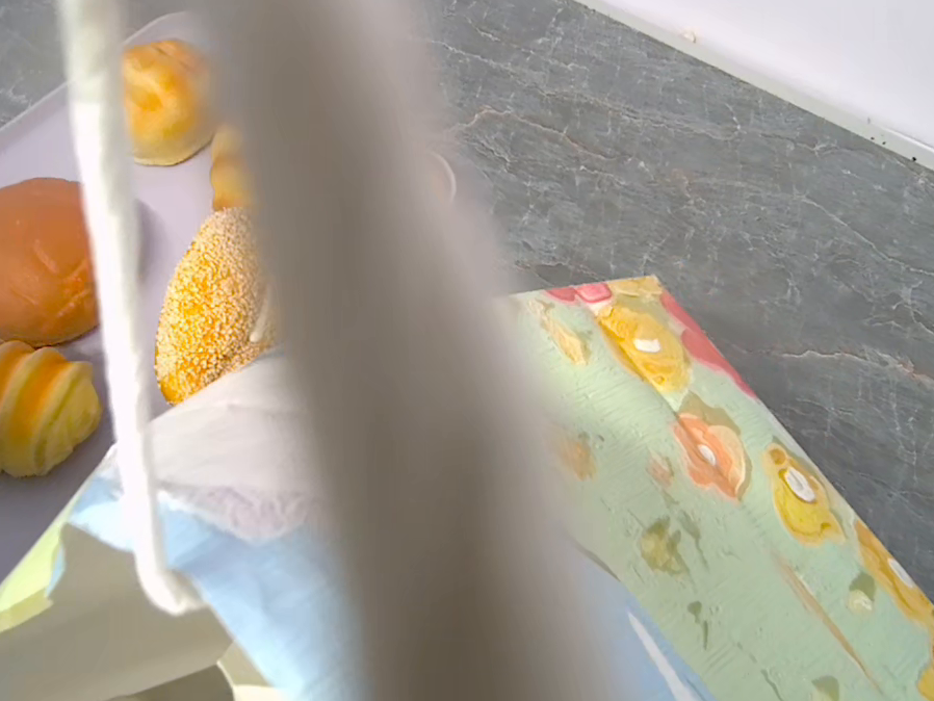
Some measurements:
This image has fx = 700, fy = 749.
<question>If the robot turned its wrist camera as little as possible so that the smooth golden bun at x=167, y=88 ended up dead centre, would it turn right or left?</question>
<answer>Left.</answer>
<question>Someone directly in front of the camera, looking back at it, wants to face the smooth golden bun. Should they turn right or left?</question>
<answer>Right.</answer>
